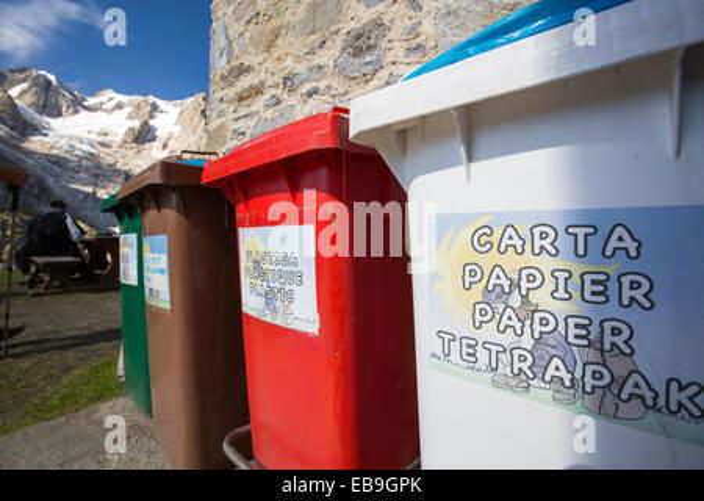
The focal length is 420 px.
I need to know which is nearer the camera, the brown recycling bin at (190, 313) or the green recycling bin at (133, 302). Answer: The brown recycling bin is closer to the camera.
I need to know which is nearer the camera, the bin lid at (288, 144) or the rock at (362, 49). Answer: The bin lid is closer to the camera.
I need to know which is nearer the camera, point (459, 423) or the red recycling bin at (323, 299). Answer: Point (459, 423) is closer to the camera.
